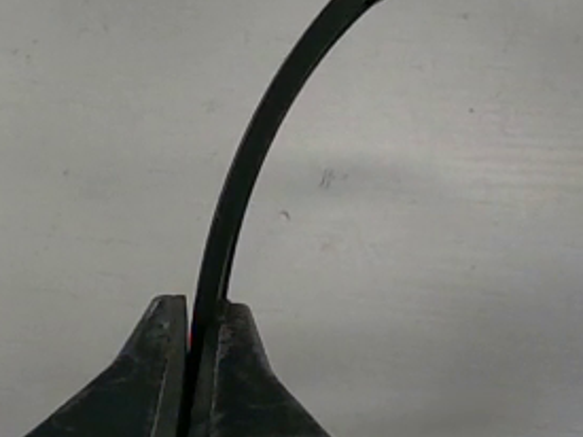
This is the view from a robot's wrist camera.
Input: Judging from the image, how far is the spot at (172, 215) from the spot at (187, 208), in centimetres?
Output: Somewhere around 0.6 centimetres.
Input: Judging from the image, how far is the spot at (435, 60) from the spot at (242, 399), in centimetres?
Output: Somewhere around 23.1 centimetres.
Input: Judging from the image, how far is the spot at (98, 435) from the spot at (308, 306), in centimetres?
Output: Somewhere around 21.3 centimetres.
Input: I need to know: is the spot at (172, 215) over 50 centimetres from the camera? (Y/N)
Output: N
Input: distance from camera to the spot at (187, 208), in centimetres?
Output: I'd say 29.6 centimetres.
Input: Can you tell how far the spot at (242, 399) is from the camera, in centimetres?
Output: Roughly 9.6 centimetres.
